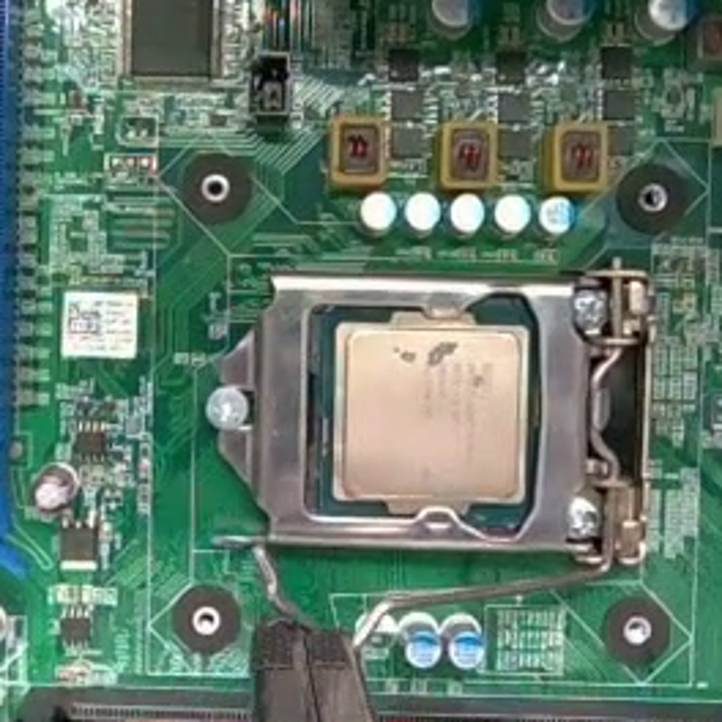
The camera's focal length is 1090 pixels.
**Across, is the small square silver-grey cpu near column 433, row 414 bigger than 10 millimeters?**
yes

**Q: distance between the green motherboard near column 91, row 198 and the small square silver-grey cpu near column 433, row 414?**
69 millimeters

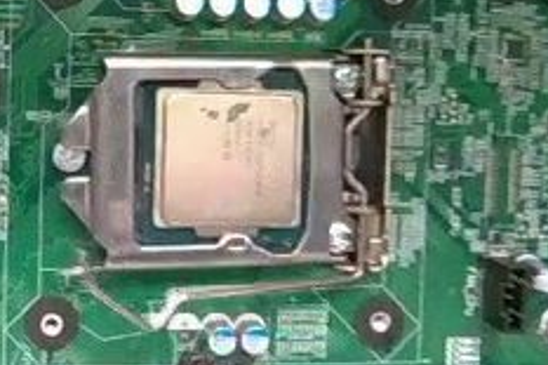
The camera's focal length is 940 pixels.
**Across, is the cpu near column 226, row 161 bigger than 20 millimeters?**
yes

